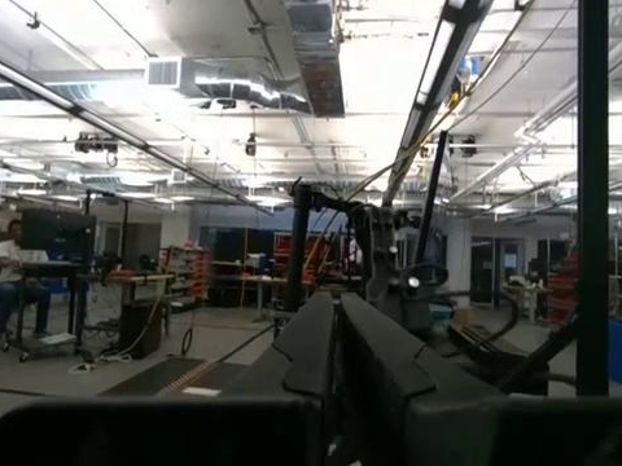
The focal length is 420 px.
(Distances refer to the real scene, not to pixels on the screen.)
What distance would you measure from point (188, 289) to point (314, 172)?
8.147 feet

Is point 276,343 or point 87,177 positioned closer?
point 276,343

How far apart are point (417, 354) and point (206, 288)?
20.385 feet

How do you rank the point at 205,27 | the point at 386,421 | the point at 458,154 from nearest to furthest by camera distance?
1. the point at 386,421
2. the point at 205,27
3. the point at 458,154

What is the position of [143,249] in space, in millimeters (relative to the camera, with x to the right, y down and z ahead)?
(-2376, 229, 5851)

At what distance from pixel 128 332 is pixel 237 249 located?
183.1 centimetres

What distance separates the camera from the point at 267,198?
6.01 metres

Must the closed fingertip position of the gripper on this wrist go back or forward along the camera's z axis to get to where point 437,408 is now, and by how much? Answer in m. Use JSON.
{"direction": "back", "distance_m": 0.058}

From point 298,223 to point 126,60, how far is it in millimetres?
3459

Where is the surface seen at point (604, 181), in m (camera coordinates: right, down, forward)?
(0.509, -0.089, 0.739)

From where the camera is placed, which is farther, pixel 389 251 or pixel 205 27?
pixel 205 27

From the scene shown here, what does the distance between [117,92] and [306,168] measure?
106.68 inches

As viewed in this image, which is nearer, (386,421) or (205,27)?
(386,421)

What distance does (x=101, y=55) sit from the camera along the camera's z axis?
384.5 cm

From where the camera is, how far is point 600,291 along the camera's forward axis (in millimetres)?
746

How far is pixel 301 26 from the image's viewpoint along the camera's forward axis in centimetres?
292.3

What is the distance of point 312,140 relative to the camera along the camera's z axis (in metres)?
5.64

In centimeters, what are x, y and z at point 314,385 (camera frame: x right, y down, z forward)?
(0.0, 2.2, 6.0)

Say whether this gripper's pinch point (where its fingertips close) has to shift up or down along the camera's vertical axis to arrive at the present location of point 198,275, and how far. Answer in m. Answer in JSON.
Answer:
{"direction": "down", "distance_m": 0.589}

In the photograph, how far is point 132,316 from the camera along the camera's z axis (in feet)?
16.82

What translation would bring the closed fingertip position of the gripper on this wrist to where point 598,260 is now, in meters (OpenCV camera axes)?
(0.497, 0.029, 0.636)

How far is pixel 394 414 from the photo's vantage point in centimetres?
6.3

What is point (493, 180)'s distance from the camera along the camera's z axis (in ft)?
17.76

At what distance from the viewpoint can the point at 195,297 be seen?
602.8 cm

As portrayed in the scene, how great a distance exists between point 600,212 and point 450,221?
15.977 ft

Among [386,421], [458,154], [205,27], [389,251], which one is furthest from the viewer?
[458,154]

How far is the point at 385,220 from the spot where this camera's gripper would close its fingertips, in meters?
0.61
